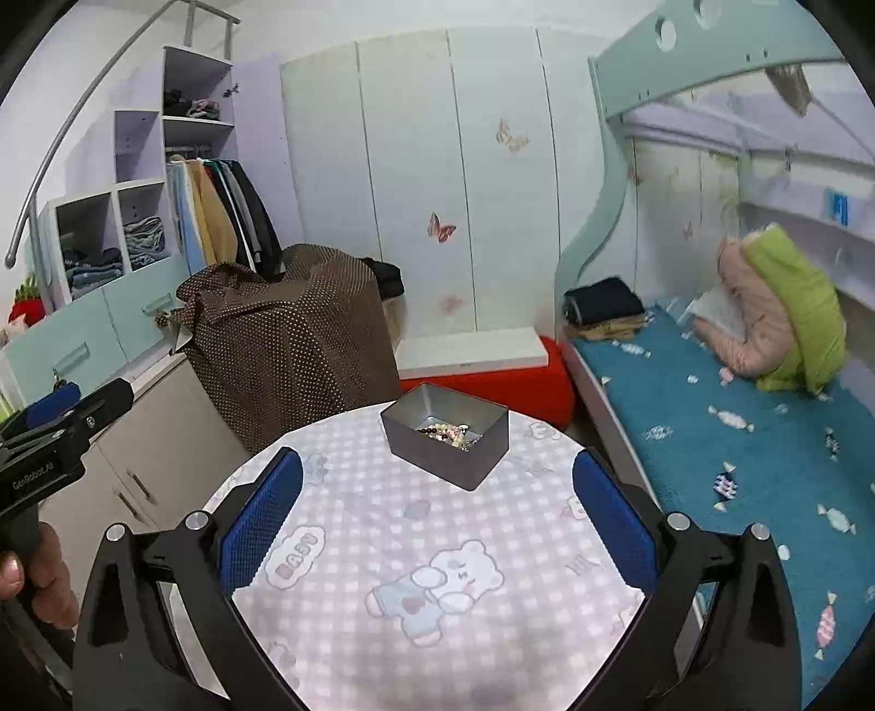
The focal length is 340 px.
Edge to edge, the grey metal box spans 11.7 cm.
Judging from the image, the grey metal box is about 16.5 cm long.
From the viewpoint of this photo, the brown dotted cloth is 79.7 cm away.
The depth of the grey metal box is 51.1 cm.
